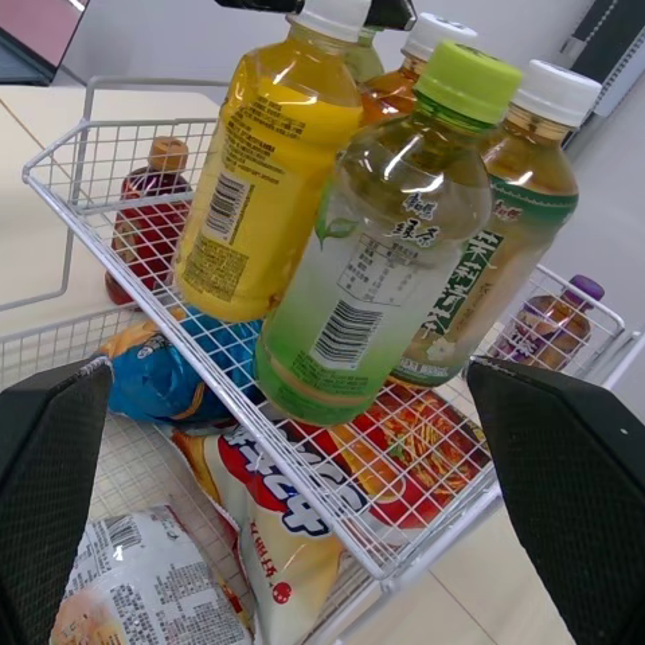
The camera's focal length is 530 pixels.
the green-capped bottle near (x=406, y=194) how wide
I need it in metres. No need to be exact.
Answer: Roughly 0.05 m.
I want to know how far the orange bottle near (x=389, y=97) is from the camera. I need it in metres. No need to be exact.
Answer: Roughly 0.25 m.
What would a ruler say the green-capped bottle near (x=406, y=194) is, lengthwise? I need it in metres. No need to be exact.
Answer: Roughly 0.16 m.
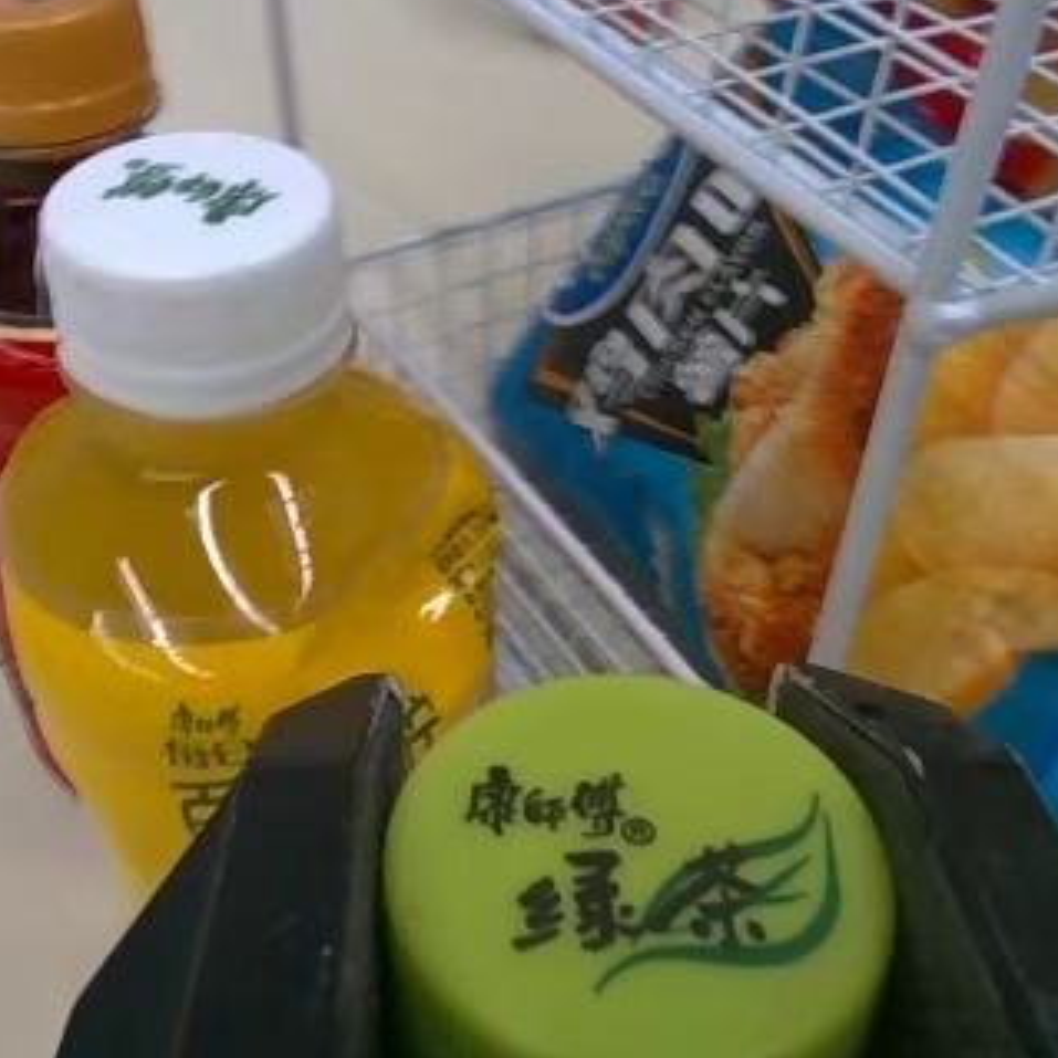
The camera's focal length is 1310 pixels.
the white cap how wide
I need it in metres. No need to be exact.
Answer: Roughly 0.03 m.
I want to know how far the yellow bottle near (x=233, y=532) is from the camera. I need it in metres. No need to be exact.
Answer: Roughly 0.14 m.
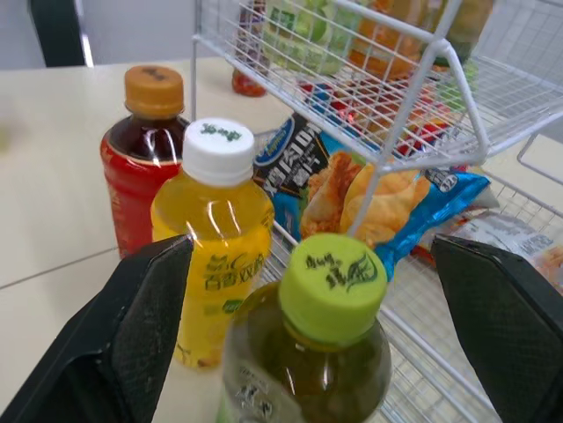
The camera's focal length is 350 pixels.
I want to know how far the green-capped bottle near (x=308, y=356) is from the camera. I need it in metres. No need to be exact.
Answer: Roughly 0.10 m.
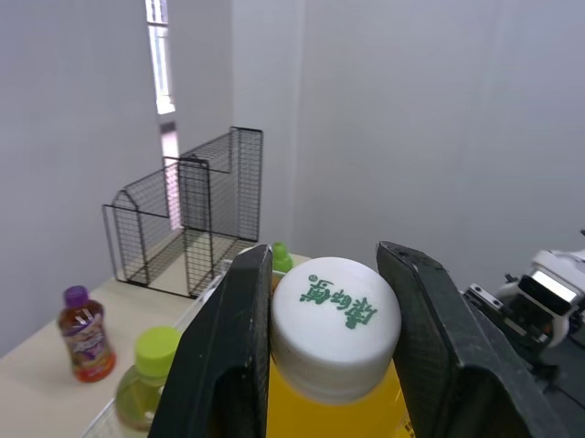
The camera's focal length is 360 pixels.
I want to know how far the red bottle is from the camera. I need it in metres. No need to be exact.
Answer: Roughly 0.51 m.
